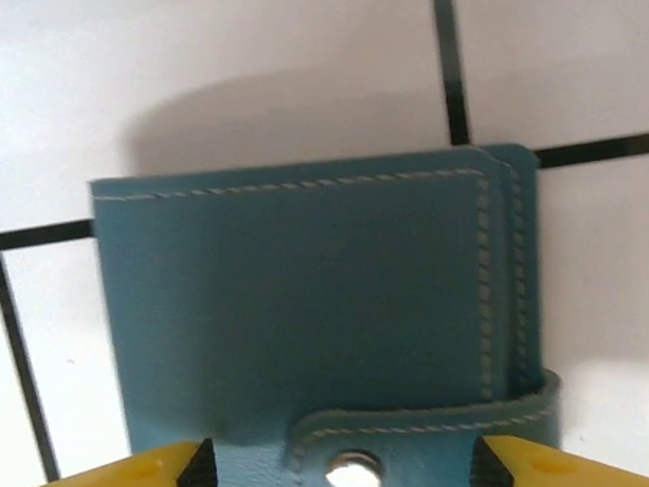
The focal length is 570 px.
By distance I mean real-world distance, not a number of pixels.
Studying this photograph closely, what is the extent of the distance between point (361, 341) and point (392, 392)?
1.0 centimetres

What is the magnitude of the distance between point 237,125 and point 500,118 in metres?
0.05

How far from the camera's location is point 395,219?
0.295 feet

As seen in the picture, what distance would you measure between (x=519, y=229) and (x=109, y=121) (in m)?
0.08

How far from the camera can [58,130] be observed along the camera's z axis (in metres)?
0.12

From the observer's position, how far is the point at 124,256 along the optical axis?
0.10 metres

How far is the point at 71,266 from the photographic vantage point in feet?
0.40

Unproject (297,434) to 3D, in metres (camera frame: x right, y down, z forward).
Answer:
(-0.005, 0.033, 0.096)

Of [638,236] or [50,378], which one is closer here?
[638,236]

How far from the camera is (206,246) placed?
9.5cm

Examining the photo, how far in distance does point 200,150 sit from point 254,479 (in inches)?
2.48

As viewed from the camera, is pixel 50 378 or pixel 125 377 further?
pixel 50 378

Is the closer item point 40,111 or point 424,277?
point 424,277

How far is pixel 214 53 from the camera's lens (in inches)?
4.27

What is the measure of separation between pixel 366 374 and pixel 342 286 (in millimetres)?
15

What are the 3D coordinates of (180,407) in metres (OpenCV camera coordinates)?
(-0.026, 0.029, 0.101)

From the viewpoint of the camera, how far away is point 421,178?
8.8 centimetres

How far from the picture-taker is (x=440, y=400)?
9.3cm

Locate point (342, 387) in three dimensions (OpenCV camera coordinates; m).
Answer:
(0.003, 0.024, 0.095)

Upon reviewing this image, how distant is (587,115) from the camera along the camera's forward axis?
10.1 centimetres
